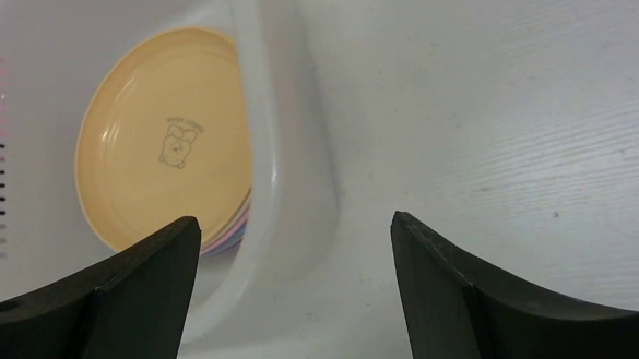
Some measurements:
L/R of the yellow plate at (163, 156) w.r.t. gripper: Left.
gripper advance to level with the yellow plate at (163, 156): 0.17 m.
